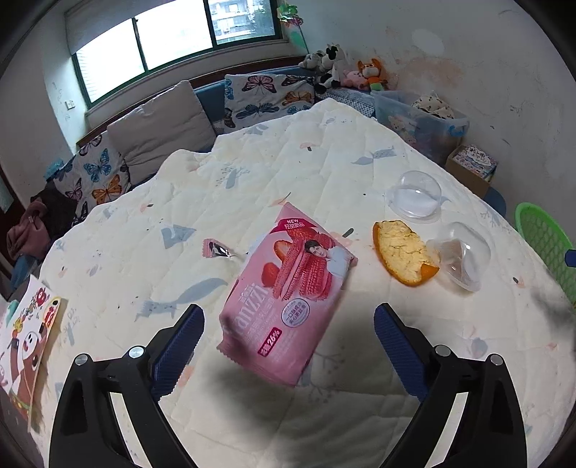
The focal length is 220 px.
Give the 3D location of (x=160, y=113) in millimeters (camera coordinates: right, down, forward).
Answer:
(-735, -767, 965)

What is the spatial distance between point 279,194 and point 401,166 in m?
0.18

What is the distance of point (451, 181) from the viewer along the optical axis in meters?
0.24

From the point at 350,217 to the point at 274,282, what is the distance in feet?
0.39

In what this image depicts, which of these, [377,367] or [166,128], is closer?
[377,367]

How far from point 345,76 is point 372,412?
157.0cm

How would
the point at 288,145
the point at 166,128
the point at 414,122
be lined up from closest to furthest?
the point at 288,145 < the point at 414,122 < the point at 166,128

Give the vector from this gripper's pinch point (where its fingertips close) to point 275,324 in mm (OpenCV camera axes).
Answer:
(-7, 17, 6)

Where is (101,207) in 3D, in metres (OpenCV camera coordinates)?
(-0.372, -0.076, 0.324)

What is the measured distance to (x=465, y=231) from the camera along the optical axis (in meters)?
0.13

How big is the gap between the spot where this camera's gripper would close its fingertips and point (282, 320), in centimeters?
1.6

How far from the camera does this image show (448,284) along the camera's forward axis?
6.19 inches

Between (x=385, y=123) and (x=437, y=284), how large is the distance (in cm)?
100.5

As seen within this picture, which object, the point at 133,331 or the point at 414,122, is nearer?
the point at 133,331

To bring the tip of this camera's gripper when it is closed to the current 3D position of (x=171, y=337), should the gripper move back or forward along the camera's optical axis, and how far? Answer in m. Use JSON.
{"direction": "back", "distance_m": 0.051}

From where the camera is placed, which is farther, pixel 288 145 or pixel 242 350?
pixel 288 145

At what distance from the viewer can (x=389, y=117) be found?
825 mm

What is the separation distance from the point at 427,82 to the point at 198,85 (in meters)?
1.52

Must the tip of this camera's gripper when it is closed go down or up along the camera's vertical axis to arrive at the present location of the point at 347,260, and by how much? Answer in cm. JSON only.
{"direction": "up", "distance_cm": 2.3}

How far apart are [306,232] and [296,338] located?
78 mm

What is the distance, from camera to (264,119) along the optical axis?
1165mm

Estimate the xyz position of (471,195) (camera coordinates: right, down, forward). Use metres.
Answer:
(0.257, -0.069, 0.224)

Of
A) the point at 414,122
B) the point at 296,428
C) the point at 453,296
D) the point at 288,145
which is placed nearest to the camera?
the point at 296,428

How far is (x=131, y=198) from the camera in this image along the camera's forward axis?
0.32 meters

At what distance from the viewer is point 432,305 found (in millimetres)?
149

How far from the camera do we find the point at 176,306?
18.0cm

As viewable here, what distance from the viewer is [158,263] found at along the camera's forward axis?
0.21m
